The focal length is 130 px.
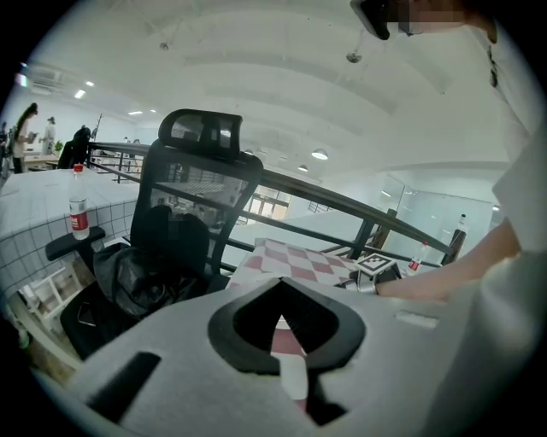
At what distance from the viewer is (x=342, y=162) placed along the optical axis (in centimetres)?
431.8

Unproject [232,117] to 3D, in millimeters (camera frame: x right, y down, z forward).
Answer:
(-169, -383, 406)

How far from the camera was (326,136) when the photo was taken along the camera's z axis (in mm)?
3897

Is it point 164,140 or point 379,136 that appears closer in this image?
point 164,140

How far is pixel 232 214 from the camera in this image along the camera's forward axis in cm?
46.6

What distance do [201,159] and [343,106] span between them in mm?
4038

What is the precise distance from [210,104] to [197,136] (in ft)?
16.11

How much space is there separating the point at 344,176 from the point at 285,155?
2.71 meters

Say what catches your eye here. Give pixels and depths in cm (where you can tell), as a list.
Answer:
- black office chair (187, 196): 43.8 cm
- bottle (78, 213)

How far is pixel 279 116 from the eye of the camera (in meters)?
3.61

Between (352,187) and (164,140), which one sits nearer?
(164,140)

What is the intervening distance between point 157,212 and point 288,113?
4.50 metres

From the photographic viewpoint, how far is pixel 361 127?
9.740 ft

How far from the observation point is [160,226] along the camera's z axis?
0.42 metres

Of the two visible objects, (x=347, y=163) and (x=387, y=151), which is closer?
(x=387, y=151)

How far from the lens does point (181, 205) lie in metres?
0.43

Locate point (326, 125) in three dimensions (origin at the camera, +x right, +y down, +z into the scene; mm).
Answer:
(1552, -2921, 3414)

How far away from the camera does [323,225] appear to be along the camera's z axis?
2.06 meters
